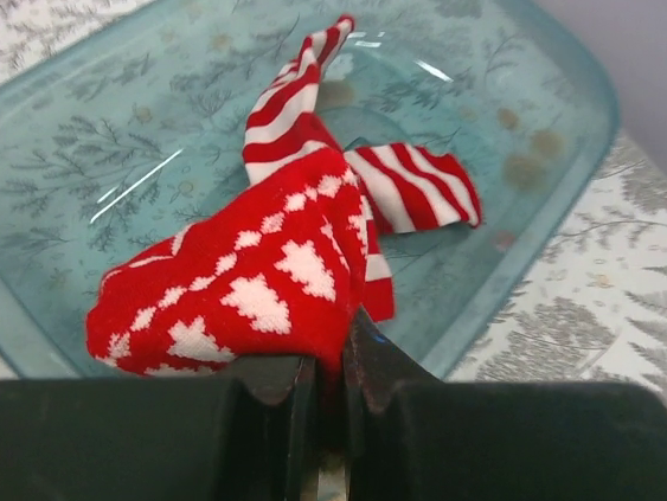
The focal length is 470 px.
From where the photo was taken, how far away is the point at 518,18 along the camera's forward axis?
1.412 ft

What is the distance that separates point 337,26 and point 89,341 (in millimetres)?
254

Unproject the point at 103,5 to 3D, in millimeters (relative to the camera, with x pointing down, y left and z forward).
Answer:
(-192, 180, 358)

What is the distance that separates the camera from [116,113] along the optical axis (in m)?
0.320

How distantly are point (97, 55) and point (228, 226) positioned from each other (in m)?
0.313

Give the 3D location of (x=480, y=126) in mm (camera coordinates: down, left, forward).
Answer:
(-99, -117, 366)

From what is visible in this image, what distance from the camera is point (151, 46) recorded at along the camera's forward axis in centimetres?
34.8

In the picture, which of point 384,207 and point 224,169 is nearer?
point 384,207

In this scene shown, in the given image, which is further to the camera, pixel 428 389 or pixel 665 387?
pixel 665 387

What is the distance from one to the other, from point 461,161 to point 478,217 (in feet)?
0.209

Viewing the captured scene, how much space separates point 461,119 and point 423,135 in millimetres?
39

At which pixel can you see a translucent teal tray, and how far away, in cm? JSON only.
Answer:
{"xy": [534, 97], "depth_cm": 38.9}

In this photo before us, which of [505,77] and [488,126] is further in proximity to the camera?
[505,77]

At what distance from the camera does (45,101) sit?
0.316m

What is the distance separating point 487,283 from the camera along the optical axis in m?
0.228

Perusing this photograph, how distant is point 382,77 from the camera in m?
0.371

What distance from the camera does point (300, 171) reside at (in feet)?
0.349

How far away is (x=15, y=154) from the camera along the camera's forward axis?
0.974 ft
